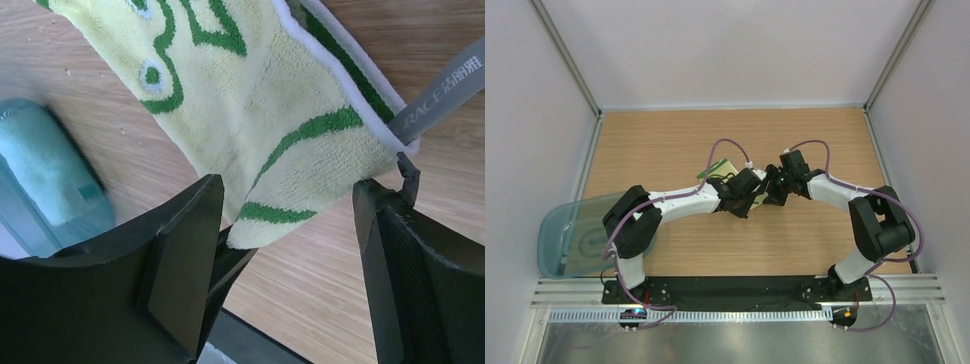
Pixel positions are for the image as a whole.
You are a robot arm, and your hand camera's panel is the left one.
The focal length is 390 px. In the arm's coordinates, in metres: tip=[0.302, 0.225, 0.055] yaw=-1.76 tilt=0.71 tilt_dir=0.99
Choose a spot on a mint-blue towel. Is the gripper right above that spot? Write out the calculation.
Mint-blue towel: pixel (34, 167)
Spot straight below the gripper: (307, 166)
Gap right in the picture: about -0.337 m
Gap up in the picture: about -0.162 m
Picture right, in the arm's axes = (cos(yaw), sin(yaw)) = (cos(-1.76), sin(-1.76)) = (-0.188, -0.982)
Picture up, in the arm's axes = (-sin(yaw), cos(yaw)) = (0.982, -0.188)
Move = gap right * picture right + gap up * picture up = -0.337 * (-0.188, -0.982) + (-0.162) * (0.982, -0.188) = (-0.096, 0.361) m
Goal = tip + move = (0.302, 0.225) + (-0.096, 0.361) = (0.206, 0.586) m
Length of the move = sqrt((-0.096)^2 + 0.361^2) = 0.374 m
Lined up (within 0.02 m)? 0.374 >= 0.02, so no
